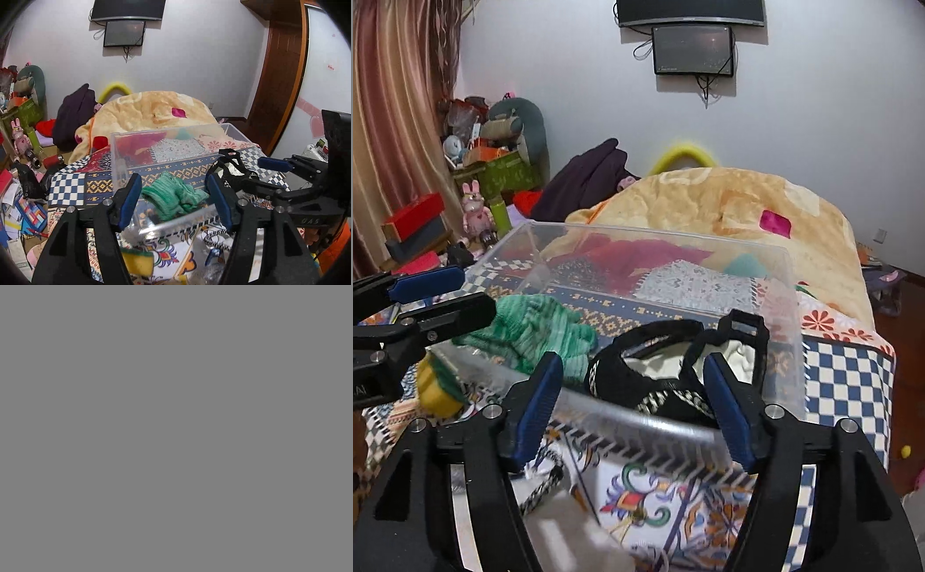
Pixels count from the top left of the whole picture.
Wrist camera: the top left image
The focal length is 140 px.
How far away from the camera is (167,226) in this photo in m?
0.110

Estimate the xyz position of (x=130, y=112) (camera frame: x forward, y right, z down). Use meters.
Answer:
(0.678, -0.242, -0.155)

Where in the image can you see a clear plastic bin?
(123, 153)

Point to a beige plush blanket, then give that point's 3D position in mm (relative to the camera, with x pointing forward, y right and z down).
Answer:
(153, 110), at (715, -125, -171)

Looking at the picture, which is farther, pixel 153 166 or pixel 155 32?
pixel 155 32

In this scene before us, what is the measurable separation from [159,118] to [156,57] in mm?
988

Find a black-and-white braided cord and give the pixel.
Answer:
(216, 238)

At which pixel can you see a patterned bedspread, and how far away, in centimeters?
(67, 186), 18.3 centimeters

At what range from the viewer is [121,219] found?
0.064 meters

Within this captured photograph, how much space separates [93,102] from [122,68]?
0.717 metres

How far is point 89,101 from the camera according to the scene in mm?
667

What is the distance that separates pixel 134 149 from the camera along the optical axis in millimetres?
235

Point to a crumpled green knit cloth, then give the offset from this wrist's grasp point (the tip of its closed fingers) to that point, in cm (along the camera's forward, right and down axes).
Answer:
[175, 198], offset (2.6, 0.0, 3.5)

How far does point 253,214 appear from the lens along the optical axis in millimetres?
61

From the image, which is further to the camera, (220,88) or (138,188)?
(220,88)

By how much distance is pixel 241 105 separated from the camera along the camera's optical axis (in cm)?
211.2

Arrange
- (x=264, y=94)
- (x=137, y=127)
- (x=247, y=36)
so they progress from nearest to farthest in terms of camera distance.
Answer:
(x=137, y=127) → (x=247, y=36) → (x=264, y=94)

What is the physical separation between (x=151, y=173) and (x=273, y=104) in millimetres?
2193

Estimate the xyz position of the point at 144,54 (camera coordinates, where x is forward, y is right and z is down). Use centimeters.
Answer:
(117.6, -34.0, -92.4)

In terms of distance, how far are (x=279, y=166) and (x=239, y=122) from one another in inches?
93.16

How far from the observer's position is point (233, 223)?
2.41 inches

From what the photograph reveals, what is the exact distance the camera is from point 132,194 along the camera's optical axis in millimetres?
90
